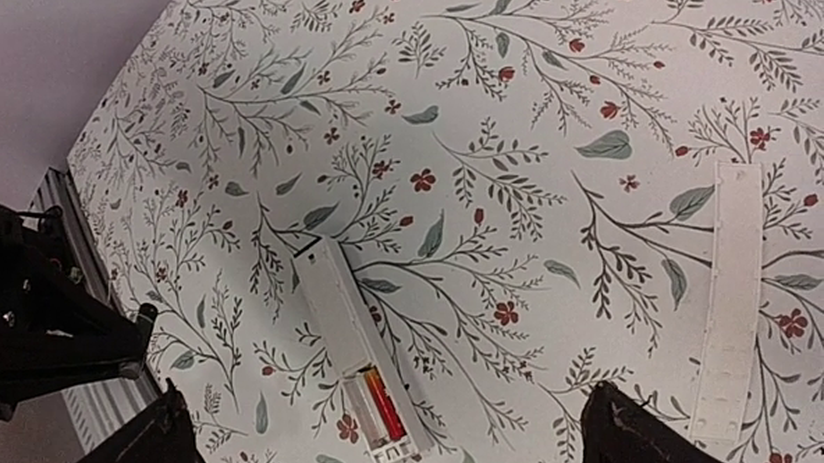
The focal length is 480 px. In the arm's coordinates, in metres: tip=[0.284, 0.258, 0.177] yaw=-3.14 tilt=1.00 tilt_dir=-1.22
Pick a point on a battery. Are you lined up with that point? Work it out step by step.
Battery: pixel (380, 402)
Spot straight below the gripper: (534, 396)
Offset right in the picture ~ -0.082 m
Offset up in the picture ~ 0.002 m
Picture right, in the arm's axes = (cos(yaw), sin(yaw)) = (cos(-3.14), sin(-3.14)) = (-1.000, -0.002)
Picture up, in the arm's axes = (-sin(yaw), cos(yaw)) = (0.002, -1.000)
Move = offset right * picture right + offset up * picture up = -0.082 * (-1.000, -0.002) + 0.002 * (0.002, -1.000) = (0.082, -0.002) m
Goal = tip + move = (0.284, 0.258) + (0.082, -0.002) = (0.366, 0.256) m
Distance to move = sqrt(0.082**2 + (-0.002)**2) = 0.082 m
Lined up (within 0.02 m)? 0.082 >= 0.02, so no
